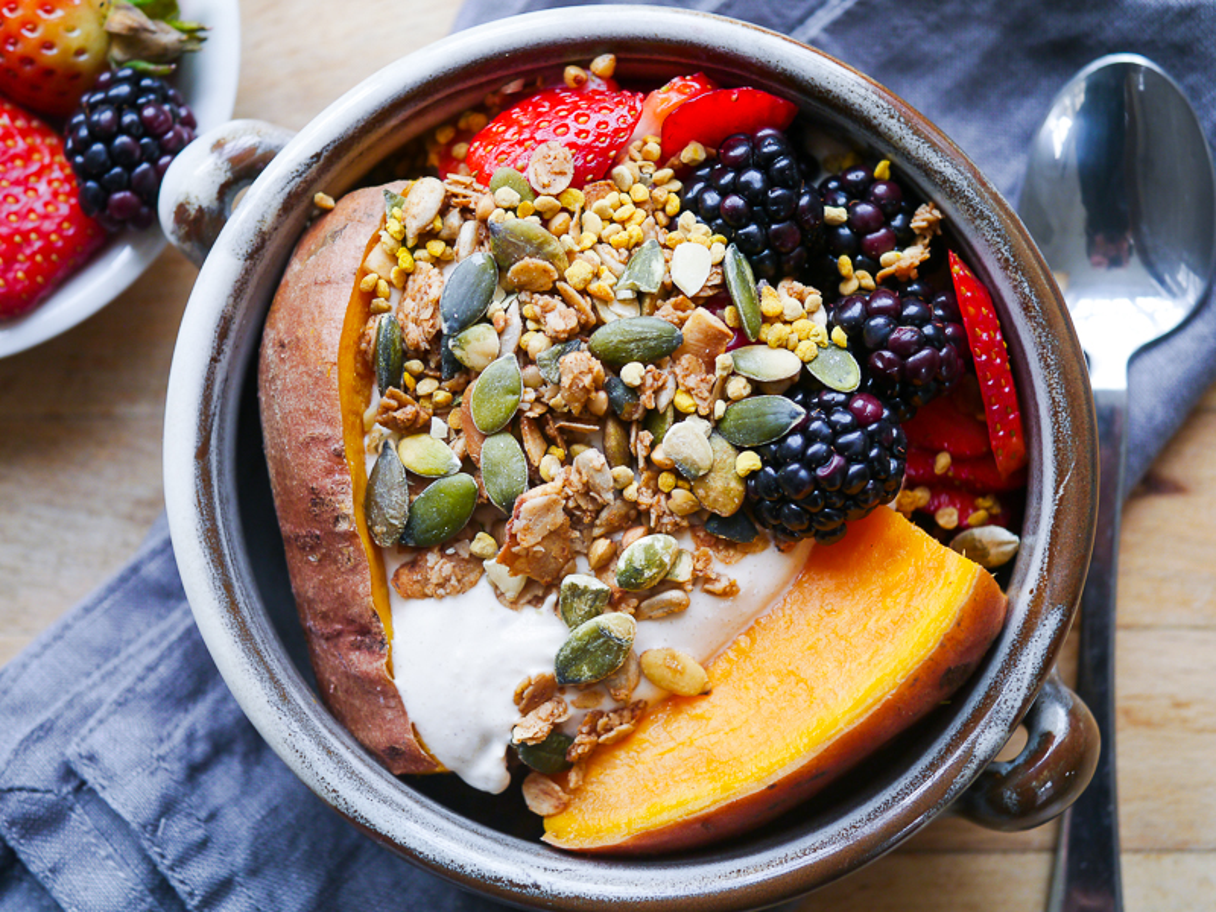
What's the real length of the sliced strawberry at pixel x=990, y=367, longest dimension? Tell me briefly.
0.034 m end to end.
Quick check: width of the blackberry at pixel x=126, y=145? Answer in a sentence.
I'd put it at 0.020 m.
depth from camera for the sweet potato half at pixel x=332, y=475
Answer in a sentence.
The camera is 0.187 m from the sweet potato half at pixel x=332, y=475.
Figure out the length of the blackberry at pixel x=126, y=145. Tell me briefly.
Roughly 0.028 m at its longest.
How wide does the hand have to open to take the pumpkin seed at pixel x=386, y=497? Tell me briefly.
About 0.007 m, judging by the image.
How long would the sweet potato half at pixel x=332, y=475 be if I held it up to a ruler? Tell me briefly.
0.082 m.
